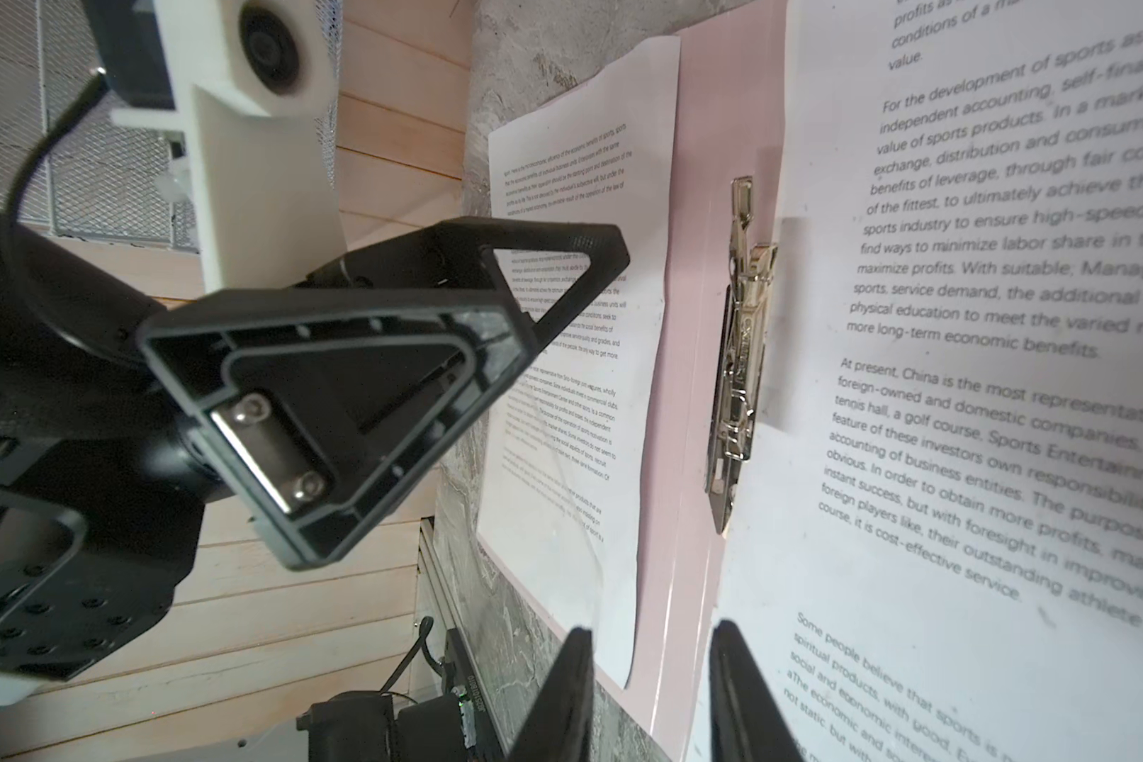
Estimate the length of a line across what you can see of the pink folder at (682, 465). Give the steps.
Real size ≈ 30.7 cm
Edges: (649, 733), (741, 6)
Apparent size = √((741 - 649)² + (733 - 6)²) = 733 px
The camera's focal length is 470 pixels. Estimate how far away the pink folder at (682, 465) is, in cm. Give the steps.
Depth = focal length × real size / apparent size = 470 × 30.7 / 733 = 19.7 cm
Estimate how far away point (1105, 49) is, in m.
0.102
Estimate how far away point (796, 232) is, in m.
0.167
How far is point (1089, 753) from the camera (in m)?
0.102
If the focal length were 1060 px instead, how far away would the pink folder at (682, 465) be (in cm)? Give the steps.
Depth = focal length × real size / apparent size = 1060 × 30.7 / 733 = 44.4 cm
